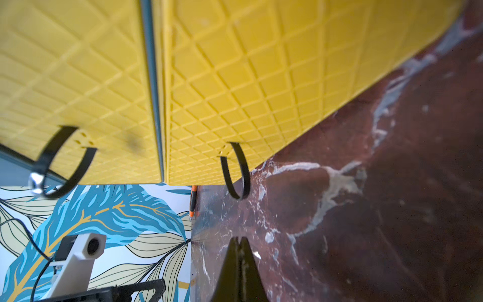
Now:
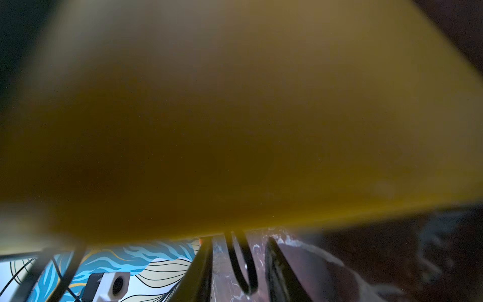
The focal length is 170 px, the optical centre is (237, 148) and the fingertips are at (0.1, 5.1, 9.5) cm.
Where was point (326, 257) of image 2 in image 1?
[306, 166]
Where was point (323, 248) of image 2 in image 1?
[304, 161]
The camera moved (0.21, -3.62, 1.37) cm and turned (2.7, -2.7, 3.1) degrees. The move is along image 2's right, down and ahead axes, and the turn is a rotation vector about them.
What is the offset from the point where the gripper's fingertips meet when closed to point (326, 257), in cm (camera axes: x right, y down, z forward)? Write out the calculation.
Same point in image 1: (306, 166)
Lens distortion: small
Corrected for the turn = (306, 166) rotated by (-2.7, 2.7, -3.1) degrees = (317, 171)
Disparity in y = 171 − 257 = -86 px
Pixels from centre = 171 − 148 = 23 px
Depth = (focal length × move down − pixels from centre × move ahead) / disparity = (170 × (-3.62) − 23 × 1.37) / (-86) = (-615.4 − 31.51) / (-86) = -646.91 / (-86) = 7.5 cm
Right of the camera ≈ 4.0 cm
Down from the camera ≈ 4.5 cm
From the fingertips = (right, down, depth) − fingertips = (4.0, 4.5, 7.5) − (0.1, 5.1, 9.5) = (3.9, -0.6, -2.0) cm
Between the fingers? maybe
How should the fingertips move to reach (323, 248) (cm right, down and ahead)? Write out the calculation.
Same point in image 1: (304, 161)
Lens distortion: small
Corrected for the turn = (304, 161) rotated by (-2.7, 2.7, -3.1) degrees = (315, 165)
Disparity in y = 165 − 248 = -83 px
Pixels from centre = 165 − 148 = 17 px
Depth = (focal length × move down − pixels from centre × move ahead) / disparity = (170 × (-3.62) − 17 × 1.37) / (-83) = (-615.4 − 23.29) / (-83) = -638.69 / (-83) = 7.7 cm
Right of the camera ≈ 3.9 cm
Down from the camera ≈ 4.2 cm
From the fingertips = (right, down, depth) − fingertips = (3.9, 4.2, 7.7) − (0.1, 5.1, 9.5) = (3.8, -0.9, -1.8) cm
Between the fingers? maybe
